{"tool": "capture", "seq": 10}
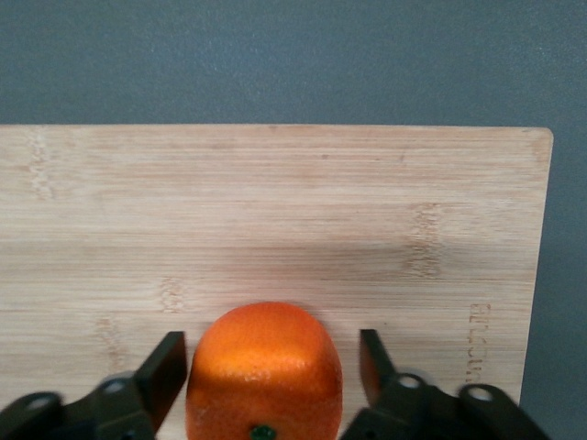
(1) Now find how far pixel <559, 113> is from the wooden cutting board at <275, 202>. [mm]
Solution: 144 millimetres.
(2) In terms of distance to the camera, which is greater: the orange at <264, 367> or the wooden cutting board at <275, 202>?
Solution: The wooden cutting board.
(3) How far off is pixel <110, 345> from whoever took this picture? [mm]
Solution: 182 millimetres.
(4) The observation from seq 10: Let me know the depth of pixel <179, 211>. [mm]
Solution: 169 millimetres.
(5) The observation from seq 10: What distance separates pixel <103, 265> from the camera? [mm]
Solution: 174 millimetres.
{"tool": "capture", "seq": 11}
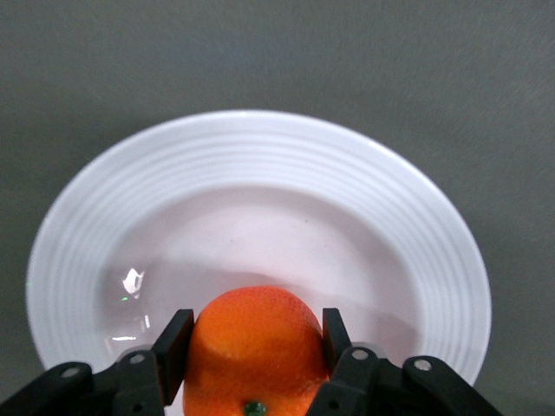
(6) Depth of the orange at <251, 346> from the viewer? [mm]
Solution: 127 millimetres.
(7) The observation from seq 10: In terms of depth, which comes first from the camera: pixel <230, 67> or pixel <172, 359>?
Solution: Pixel <172, 359>.
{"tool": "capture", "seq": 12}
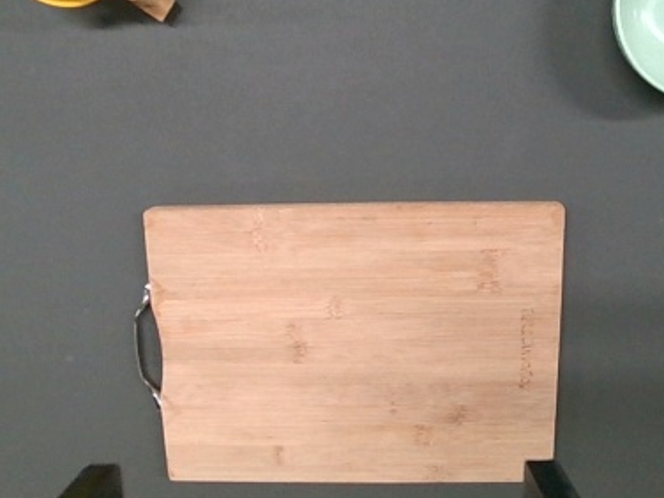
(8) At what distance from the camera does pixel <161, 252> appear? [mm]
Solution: 556 millimetres.
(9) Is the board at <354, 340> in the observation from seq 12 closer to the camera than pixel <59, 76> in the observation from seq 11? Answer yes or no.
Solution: No.
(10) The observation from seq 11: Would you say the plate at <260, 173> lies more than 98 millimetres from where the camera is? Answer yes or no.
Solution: Yes.
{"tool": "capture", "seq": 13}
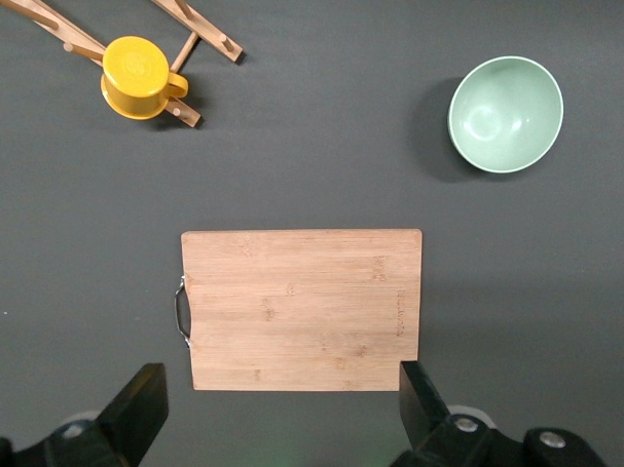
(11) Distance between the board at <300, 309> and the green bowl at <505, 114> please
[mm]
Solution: 376 millimetres.
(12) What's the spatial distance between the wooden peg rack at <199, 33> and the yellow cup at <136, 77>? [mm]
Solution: 115 millimetres.
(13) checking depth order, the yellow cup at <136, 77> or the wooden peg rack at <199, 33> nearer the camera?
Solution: The yellow cup.
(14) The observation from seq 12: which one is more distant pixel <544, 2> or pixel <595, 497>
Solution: Pixel <595, 497>.
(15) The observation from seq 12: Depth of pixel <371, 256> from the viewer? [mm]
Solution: 543 millimetres.
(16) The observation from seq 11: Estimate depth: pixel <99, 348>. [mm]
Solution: 175 millimetres.
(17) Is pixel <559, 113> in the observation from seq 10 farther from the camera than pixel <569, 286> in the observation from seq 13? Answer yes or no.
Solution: No.
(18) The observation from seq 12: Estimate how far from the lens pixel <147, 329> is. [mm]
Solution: 582 millimetres.
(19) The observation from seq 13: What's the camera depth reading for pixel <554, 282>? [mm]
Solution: 562 millimetres.
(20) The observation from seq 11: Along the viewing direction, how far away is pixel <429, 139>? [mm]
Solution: 162 millimetres.
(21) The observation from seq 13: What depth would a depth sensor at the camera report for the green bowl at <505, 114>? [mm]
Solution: 513 millimetres.
